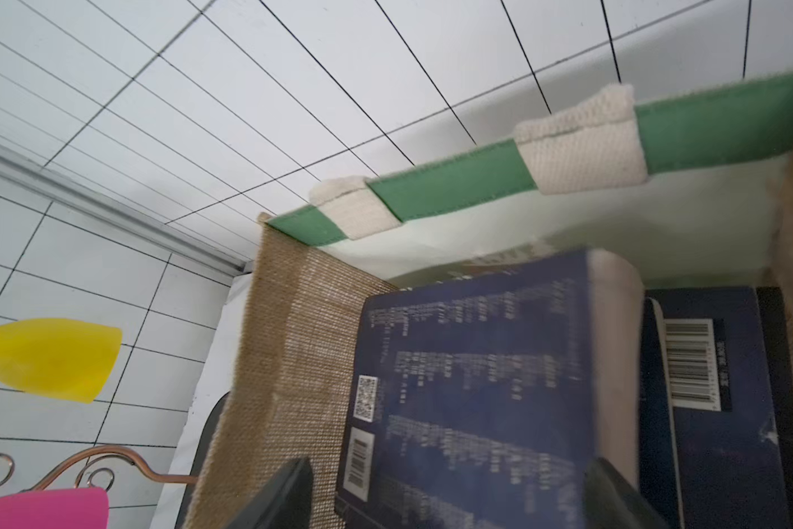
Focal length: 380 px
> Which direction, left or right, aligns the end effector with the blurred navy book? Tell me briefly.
Right, that's it.
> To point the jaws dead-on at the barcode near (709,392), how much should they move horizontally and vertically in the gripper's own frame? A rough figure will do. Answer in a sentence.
The gripper should go 12 cm to the right and 3 cm down.
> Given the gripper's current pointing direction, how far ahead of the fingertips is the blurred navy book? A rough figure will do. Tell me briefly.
Something like 8 cm.
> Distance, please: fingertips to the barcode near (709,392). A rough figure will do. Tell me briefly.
14 cm from the fingertips.
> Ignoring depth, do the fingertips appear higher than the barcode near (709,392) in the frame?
No.
